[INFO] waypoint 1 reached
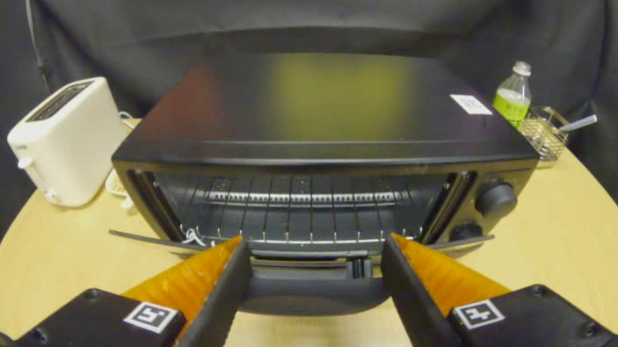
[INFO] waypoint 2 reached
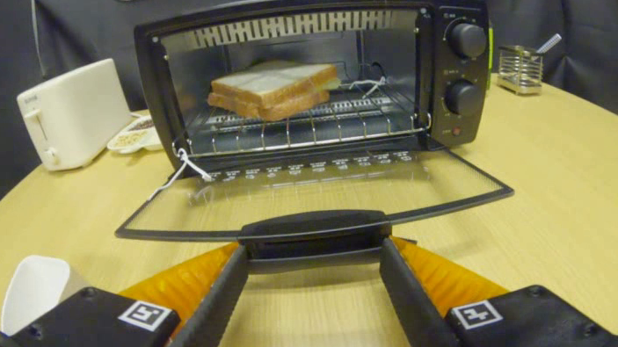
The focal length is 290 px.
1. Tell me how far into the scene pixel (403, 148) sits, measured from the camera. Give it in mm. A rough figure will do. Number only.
278
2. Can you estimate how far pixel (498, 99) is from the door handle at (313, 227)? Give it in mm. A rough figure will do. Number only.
479
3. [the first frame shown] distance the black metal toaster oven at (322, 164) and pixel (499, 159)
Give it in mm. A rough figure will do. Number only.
130
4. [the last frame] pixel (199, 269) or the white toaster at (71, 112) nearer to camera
pixel (199, 269)
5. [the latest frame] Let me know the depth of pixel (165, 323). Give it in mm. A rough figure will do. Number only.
70
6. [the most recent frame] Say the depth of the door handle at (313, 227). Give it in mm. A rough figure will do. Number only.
148
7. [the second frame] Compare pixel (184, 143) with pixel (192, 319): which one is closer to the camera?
pixel (192, 319)
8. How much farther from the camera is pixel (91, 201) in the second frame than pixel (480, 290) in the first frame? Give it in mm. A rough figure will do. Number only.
191
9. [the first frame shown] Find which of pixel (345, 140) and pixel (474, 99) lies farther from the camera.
pixel (474, 99)
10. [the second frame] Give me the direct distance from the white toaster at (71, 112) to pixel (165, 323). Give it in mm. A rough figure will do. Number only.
423
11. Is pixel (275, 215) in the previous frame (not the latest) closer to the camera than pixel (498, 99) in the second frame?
Yes.
